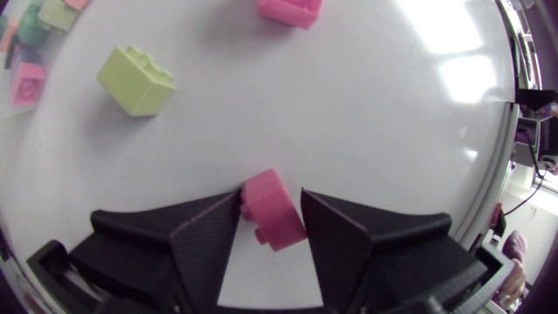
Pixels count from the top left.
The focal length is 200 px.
Input: What distance is the yellow-green brick at column 135, row 80 from the camera at? A rough figure will do.
Output: 0.07 m
Input: is the red duplo brick at column 272, row 210 thinner than 0.01 m across
Output: no
Input: How far is the yellow-green brick at column 135, row 80 to the red duplo brick at column 272, row 210? A rough figure will do.
Output: 0.09 m
